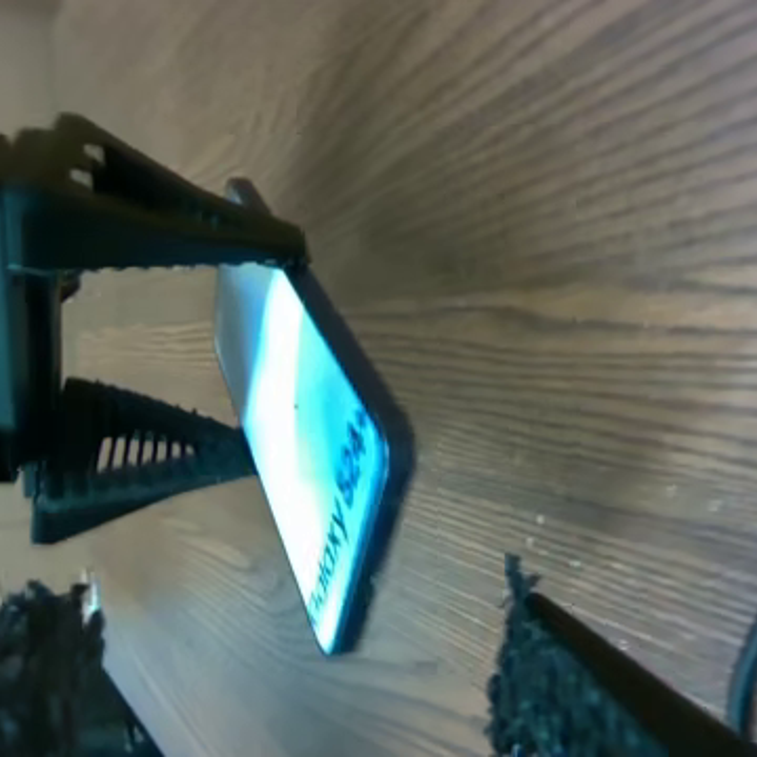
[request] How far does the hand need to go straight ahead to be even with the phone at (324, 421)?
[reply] Still 7.2 cm.
